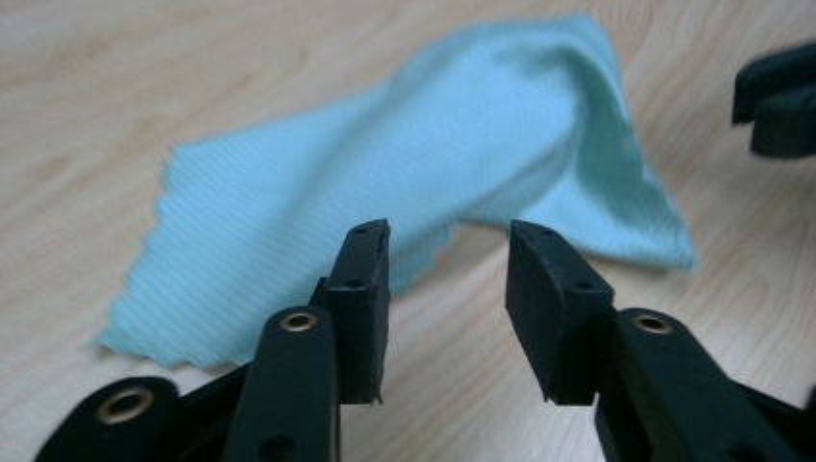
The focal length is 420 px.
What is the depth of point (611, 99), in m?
0.16
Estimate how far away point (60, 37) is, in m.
0.20
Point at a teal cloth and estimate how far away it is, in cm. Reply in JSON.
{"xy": [414, 164], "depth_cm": 15.5}
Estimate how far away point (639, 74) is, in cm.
23.7
